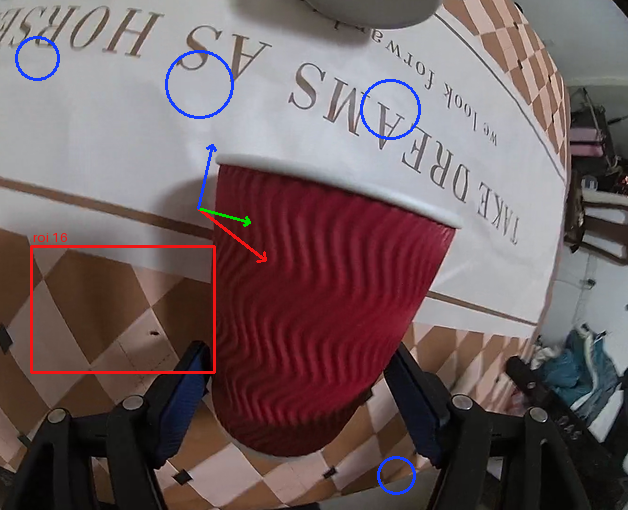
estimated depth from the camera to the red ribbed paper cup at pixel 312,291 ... 2.9 inches
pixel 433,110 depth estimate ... 7.0 inches
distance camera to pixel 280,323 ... 3.1 inches
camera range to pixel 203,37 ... 4.4 inches
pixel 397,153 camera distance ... 6.7 inches
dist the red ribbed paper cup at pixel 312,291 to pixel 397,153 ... 5.3 inches
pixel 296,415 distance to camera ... 3.5 inches
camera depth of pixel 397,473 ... 10.1 inches
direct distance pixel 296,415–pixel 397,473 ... 11.1 inches
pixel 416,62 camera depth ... 6.5 inches
